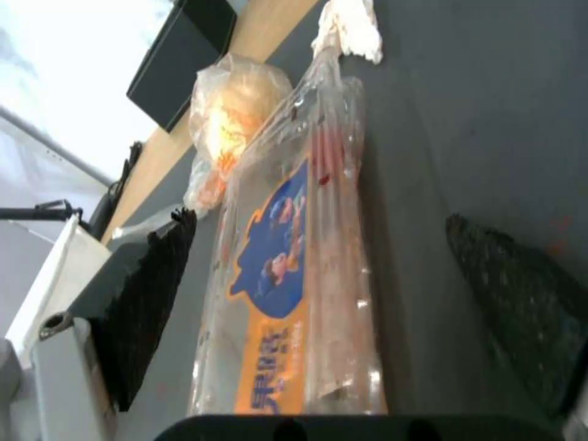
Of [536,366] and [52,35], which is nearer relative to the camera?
[536,366]

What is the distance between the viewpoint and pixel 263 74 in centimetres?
26.3

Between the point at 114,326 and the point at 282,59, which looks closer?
the point at 114,326

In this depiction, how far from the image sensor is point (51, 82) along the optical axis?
0.70 meters

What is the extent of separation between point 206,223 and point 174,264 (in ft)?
0.58

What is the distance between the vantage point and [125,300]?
0.261 feet

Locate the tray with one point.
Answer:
[288, 294]

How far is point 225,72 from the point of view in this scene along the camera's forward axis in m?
0.25

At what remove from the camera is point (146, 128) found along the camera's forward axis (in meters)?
0.77

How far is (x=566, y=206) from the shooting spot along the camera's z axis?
10.1cm

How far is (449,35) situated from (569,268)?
110 mm

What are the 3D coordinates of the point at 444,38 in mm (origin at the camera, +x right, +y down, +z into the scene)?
(83, -76, 164)

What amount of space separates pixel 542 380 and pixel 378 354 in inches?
2.18

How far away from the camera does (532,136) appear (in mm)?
116

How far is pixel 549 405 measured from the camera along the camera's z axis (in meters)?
0.08

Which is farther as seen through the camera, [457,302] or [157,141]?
[157,141]

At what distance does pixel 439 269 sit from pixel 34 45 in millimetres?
875

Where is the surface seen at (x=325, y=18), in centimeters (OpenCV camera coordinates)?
(2.4, -11.8, 23.2)
